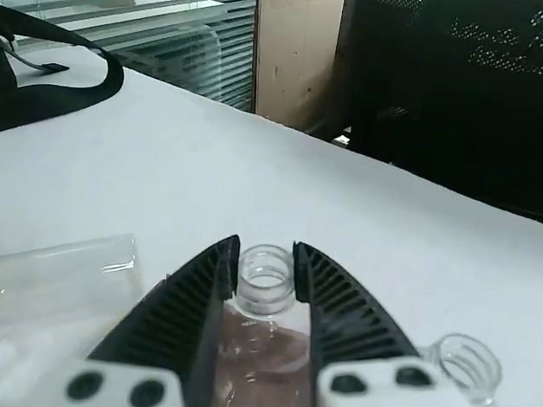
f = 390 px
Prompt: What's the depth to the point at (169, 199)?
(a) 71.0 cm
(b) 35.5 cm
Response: (b)

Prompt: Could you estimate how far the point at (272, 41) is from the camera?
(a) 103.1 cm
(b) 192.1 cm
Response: (a)

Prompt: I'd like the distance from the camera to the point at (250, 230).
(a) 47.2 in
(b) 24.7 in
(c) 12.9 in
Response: (c)

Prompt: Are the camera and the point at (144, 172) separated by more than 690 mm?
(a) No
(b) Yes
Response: (a)

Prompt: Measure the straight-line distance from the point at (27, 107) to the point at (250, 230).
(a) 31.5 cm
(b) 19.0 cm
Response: (a)

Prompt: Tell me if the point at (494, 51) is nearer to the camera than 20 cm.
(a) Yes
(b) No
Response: (b)

